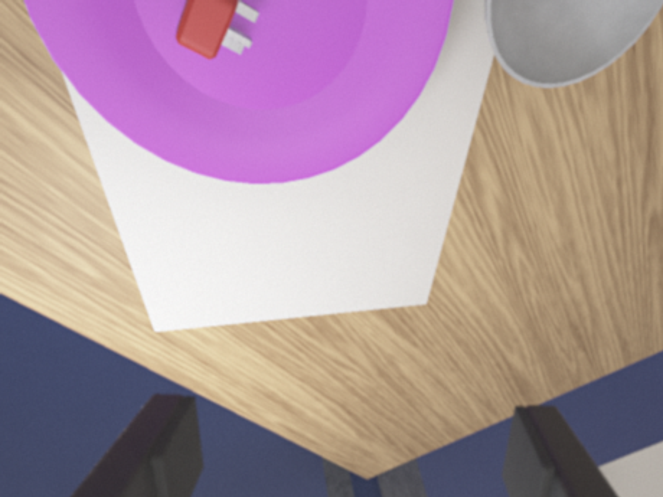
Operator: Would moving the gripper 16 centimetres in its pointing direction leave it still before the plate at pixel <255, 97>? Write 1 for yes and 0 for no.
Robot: 1
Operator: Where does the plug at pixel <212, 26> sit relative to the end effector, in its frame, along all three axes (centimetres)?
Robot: left 8.6 centimetres; up 10.9 centimetres; forward 21.5 centimetres
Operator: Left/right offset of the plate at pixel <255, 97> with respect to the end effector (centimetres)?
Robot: left 7.7 centimetres
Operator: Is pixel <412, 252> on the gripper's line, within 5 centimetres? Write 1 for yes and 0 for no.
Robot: 0
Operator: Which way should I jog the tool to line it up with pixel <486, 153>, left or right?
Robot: right
